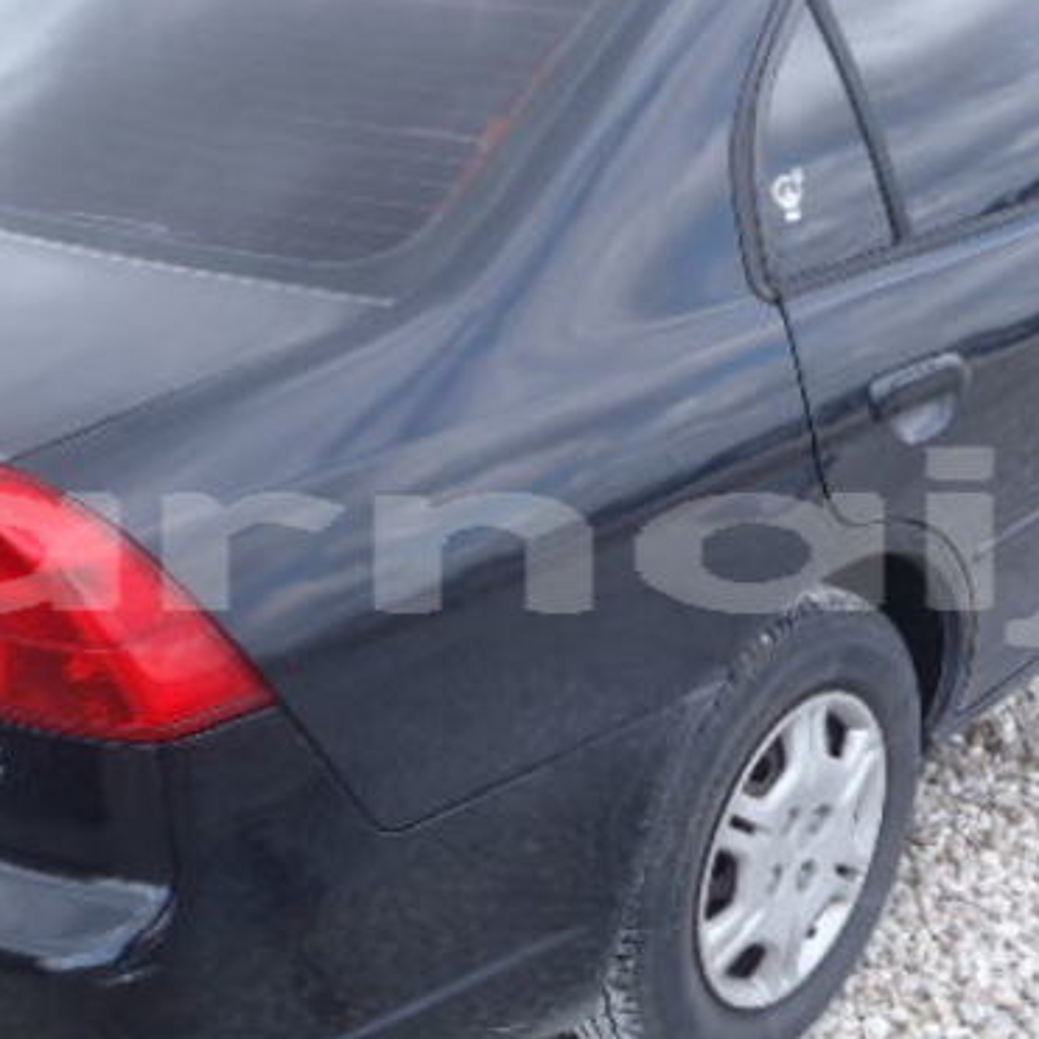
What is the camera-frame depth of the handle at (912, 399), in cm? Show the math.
Opposite edges: (872, 415), (970, 370)
Real span across the view ≈ 12.2 cm
Apparent span = √((970 − 872)² + (415 − 370)²) = 108 px
Focal length ≈ 1810 px
Depth = focal length × real span ÷ apparent span = 1810 × 12.2 ÷ 108 = 204.5 cm
